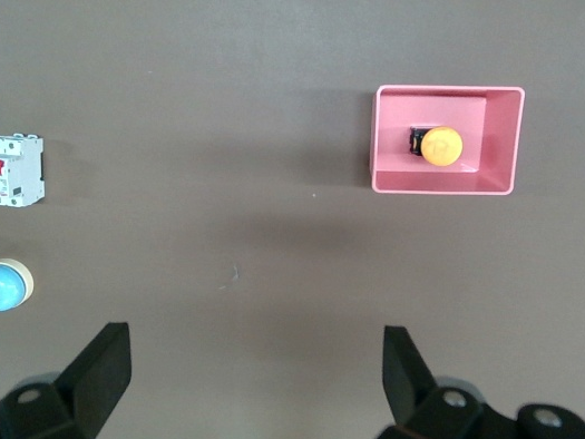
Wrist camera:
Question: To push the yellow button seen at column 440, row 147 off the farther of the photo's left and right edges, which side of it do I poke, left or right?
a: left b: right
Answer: b

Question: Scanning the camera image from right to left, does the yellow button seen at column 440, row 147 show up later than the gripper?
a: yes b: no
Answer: b

